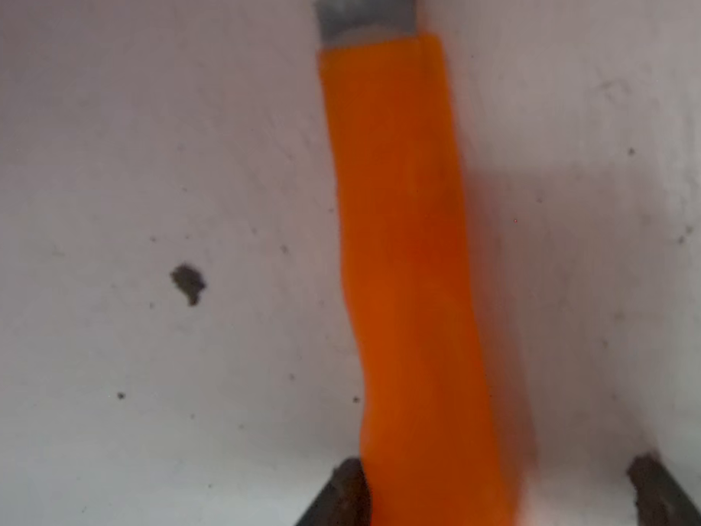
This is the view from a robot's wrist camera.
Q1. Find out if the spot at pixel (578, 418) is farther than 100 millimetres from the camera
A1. Nope.

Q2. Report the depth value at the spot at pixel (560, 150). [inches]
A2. 2.5

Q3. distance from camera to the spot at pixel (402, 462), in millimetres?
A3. 87

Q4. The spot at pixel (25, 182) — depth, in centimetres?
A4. 10.3

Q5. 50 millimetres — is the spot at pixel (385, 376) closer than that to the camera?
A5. Nope.

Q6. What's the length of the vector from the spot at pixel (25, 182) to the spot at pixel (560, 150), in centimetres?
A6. 8.9

